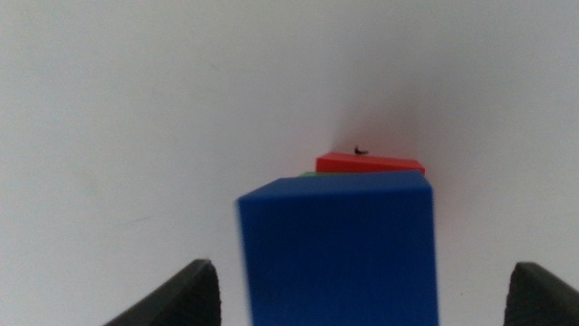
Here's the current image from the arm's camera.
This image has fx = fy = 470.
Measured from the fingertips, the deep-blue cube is 1 in away.
